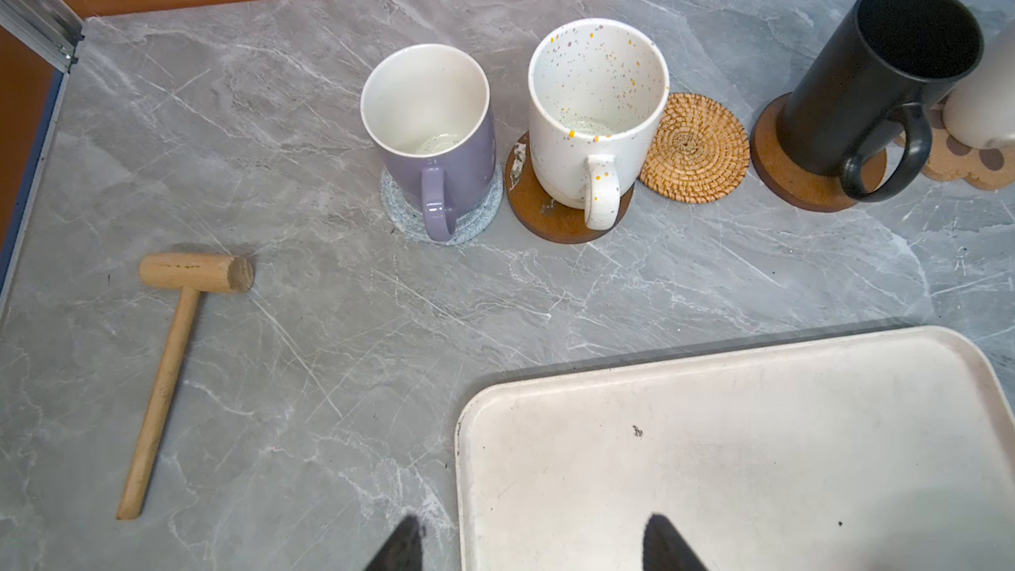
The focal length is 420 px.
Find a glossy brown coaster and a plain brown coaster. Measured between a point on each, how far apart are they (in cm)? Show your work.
Glossy brown coaster: at (546, 217), depth ≈ 34.6 cm
Plain brown coaster: at (787, 181), depth ≈ 35.3 cm
Offset in the image plane ≈ 20.4 cm
Depth offset = 35.3 - 34.6 = 0.7 cm
Total distance = √(offset in the image plane² + depth offset²) = √(20.4² + 0.7²) = 20.4 cm
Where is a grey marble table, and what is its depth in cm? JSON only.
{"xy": [664, 294], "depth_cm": 33.6}
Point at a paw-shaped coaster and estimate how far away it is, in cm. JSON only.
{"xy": [971, 168], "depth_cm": 35.8}
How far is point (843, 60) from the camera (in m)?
0.288
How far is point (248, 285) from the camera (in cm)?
34.0
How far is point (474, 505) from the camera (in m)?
0.288
